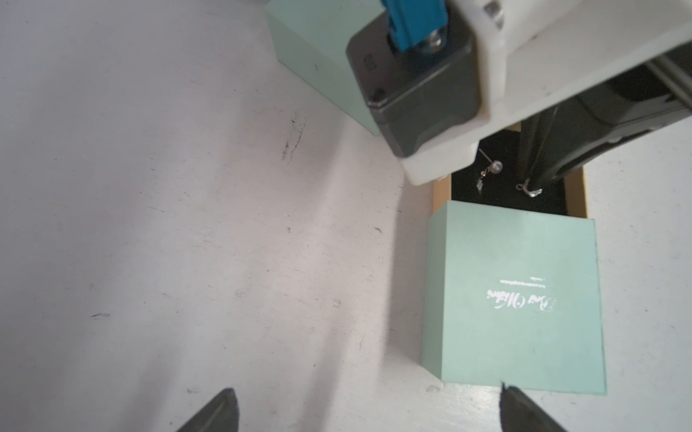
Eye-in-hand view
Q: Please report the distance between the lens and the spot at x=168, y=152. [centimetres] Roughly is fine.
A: Depth: 18 cm.
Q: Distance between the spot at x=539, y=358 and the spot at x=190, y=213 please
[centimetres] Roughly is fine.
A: They're about 21 cm apart.
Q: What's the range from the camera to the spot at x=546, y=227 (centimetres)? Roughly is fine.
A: That's 15 cm.
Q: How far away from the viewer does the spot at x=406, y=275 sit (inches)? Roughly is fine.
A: The camera is 7 in from the spot at x=406, y=275.
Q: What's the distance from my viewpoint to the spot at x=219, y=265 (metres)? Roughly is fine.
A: Its depth is about 0.17 m.
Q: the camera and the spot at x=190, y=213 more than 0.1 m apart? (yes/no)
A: Yes
